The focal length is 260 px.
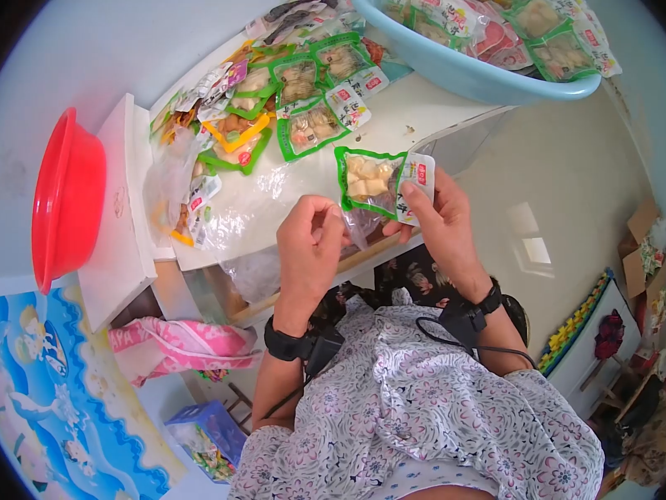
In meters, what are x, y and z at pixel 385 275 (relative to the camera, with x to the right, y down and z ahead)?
(0.106, 0.051, 0.508)

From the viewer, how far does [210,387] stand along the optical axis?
1.23 metres

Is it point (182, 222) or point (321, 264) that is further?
point (182, 222)

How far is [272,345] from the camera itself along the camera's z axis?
11.06 inches

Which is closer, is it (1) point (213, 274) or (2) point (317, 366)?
(2) point (317, 366)

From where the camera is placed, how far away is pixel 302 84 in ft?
1.04

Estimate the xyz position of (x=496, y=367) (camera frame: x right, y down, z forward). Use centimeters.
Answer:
(24.1, 17.3, 29.3)

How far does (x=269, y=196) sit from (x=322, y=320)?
0.27 metres

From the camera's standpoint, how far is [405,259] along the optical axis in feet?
1.53

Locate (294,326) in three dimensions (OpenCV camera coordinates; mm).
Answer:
(-43, 86, 278)

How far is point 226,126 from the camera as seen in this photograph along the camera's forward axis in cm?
34.0

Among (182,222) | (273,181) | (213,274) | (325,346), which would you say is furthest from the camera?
(213,274)

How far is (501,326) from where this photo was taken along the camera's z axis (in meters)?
0.27

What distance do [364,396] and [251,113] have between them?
15.97 inches

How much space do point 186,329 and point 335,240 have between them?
0.894ft

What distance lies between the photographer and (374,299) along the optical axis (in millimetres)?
528

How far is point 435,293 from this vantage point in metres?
0.44

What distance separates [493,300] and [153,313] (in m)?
0.65

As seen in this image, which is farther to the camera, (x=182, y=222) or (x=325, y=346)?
(x=182, y=222)

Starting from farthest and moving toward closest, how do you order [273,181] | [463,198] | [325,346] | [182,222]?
[182,222], [273,181], [325,346], [463,198]

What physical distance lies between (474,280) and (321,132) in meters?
0.27

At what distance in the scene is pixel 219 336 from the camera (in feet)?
1.21

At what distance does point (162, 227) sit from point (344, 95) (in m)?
0.37
